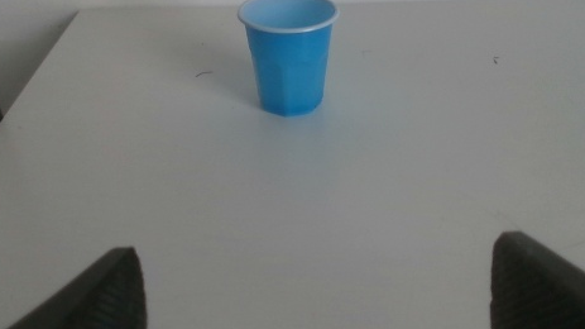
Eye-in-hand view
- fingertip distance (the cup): 35.1 centimeters.
